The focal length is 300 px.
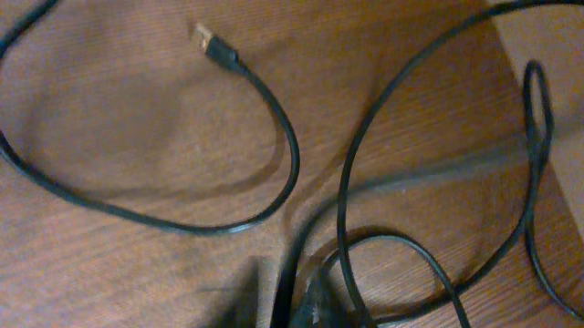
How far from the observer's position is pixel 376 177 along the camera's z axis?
0.23 meters

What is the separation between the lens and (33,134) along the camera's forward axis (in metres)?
0.18

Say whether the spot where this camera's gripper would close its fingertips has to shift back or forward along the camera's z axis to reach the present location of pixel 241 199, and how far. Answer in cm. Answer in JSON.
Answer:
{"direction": "forward", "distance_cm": 10.5}

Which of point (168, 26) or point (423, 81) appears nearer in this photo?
point (168, 26)

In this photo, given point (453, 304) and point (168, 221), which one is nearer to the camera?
point (168, 221)

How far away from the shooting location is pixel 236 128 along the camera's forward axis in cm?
20.7

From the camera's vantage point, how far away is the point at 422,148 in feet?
0.79

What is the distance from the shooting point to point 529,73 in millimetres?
273

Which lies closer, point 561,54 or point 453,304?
point 453,304

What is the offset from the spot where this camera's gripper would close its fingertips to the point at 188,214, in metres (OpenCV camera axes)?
(-0.065, -0.002, 0.096)

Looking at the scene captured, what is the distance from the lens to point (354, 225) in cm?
21.7

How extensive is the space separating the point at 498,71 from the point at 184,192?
29.6 centimetres

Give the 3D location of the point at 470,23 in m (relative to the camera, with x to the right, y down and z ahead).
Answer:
(0.170, -0.132, 0.275)

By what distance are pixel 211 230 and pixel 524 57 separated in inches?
12.39

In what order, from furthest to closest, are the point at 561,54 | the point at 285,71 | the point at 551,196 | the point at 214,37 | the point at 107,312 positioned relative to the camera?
the point at 551,196, the point at 561,54, the point at 285,71, the point at 214,37, the point at 107,312

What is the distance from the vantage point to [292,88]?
22.2 centimetres

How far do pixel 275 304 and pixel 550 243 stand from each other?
250 mm

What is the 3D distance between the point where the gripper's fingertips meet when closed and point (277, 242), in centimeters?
10.9

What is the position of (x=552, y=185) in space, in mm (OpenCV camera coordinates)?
(242, 20, 269)

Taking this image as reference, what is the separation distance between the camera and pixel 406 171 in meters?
0.23

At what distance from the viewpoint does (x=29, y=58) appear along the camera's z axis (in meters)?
0.18

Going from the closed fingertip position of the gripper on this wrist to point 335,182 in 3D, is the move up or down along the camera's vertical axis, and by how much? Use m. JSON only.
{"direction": "up", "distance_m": 0.021}

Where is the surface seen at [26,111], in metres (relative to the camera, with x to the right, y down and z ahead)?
(-0.159, -0.031, 0.177)

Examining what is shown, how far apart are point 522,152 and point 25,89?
385 millimetres

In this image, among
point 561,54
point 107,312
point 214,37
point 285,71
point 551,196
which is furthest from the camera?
point 551,196

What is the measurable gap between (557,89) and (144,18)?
34.2 centimetres
